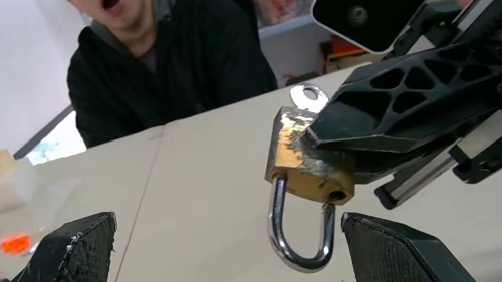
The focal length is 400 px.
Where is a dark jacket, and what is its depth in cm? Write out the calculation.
Pixel: (211, 62)
Edge pixels: (69, 87), (252, 30)
Size in pixels = √((252 - 69)² + (87 - 30)²) = 192 px
True size ≈ 42.4 cm
Depth = focal length × true size / size in pixels = 400 × 42.4 / 192 = 88.3 cm
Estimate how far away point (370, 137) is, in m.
0.102
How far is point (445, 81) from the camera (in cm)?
11.4
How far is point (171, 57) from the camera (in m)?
0.855
